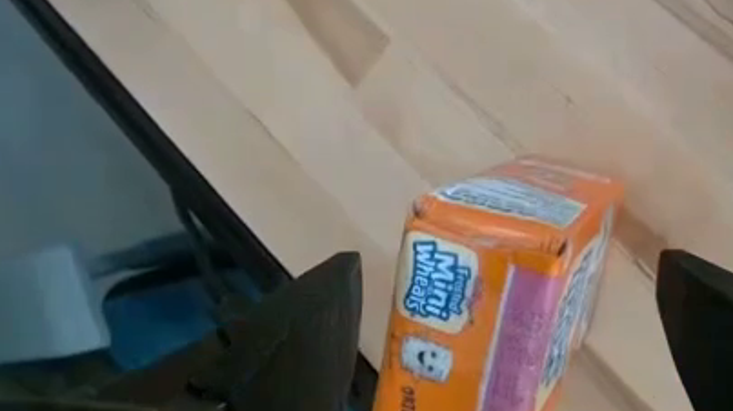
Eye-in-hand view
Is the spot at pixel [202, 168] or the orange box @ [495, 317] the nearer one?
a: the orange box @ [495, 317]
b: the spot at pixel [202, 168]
a: the orange box @ [495, 317]
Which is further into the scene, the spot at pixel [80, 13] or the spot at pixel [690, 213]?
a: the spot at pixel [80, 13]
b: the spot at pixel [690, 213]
a: the spot at pixel [80, 13]
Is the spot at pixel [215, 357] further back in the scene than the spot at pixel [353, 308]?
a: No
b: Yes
a: No
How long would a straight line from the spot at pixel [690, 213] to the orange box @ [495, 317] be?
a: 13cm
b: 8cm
a: 13cm
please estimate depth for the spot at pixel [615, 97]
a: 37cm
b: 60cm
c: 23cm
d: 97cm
c: 23cm
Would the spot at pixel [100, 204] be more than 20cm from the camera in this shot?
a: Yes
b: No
a: Yes
